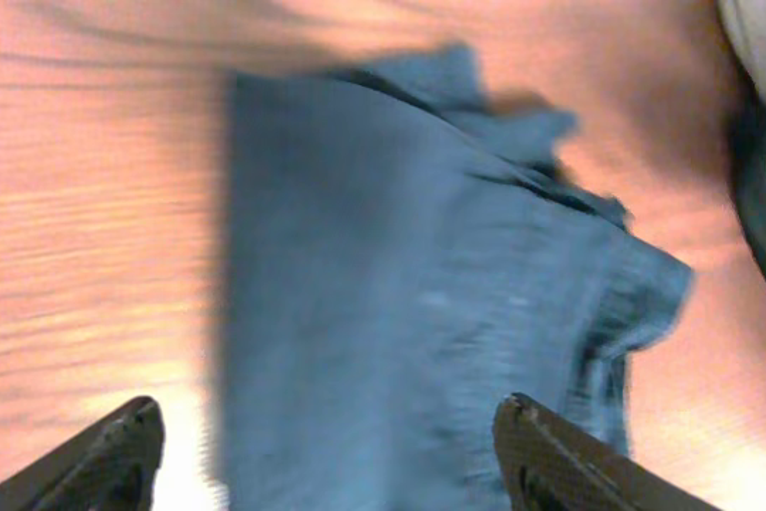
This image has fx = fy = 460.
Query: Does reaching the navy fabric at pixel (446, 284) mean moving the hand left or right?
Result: Right.
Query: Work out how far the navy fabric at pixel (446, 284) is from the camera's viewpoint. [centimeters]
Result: 27.0 cm.
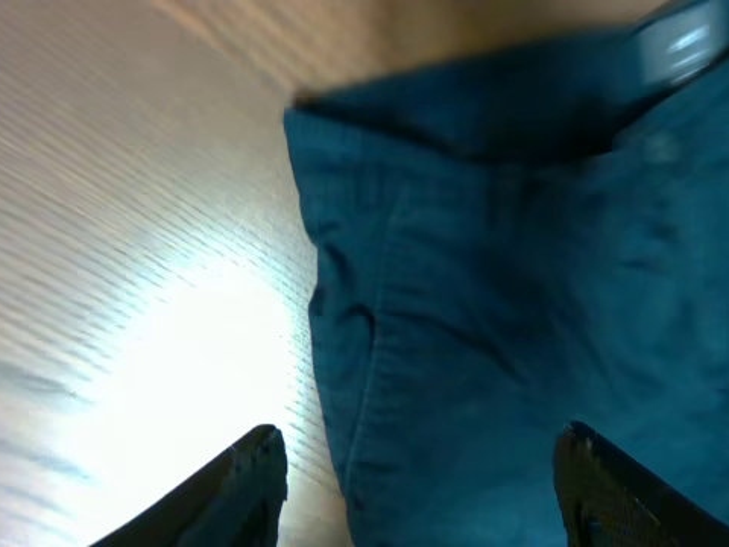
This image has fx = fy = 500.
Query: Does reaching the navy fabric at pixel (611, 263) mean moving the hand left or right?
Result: Right.
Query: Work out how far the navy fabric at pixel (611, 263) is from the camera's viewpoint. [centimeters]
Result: 29.8 cm.
